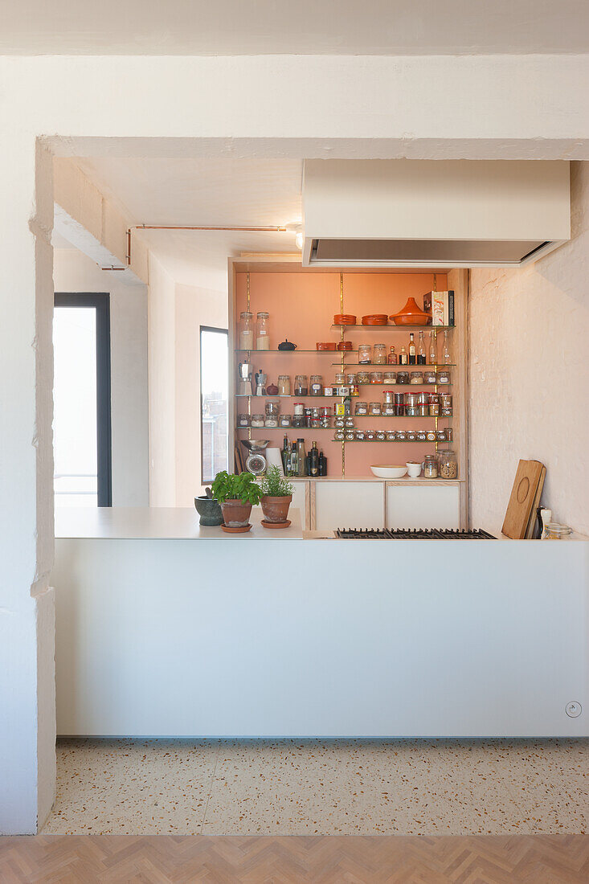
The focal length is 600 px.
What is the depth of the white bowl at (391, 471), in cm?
450.4
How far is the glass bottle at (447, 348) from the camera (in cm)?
466.0
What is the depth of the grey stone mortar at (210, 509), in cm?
271.3
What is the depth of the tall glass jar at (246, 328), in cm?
476.6
